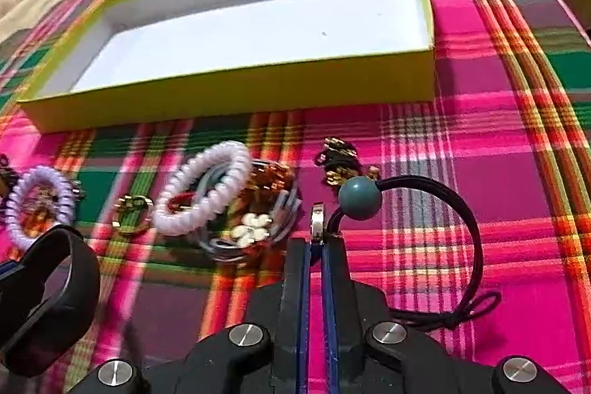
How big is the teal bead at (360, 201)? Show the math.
Physical size: about 1.3 cm
Endpoints: (349, 178), (369, 218)
Apparent size = sqrt((369 - 349)^2 + (218 - 178)^2) = 45 px
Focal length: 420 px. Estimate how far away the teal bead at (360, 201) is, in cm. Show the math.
Distance from the camera = focal length * physical size / apparent size = 420 * 1.3 / 45 = 12.1 cm
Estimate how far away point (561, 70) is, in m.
0.21
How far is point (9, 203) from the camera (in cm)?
20.5
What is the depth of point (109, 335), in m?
0.16
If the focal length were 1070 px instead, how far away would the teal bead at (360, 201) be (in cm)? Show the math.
Distance from the camera = focal length * physical size / apparent size = 1070 * 1.3 / 45 = 30.9 cm
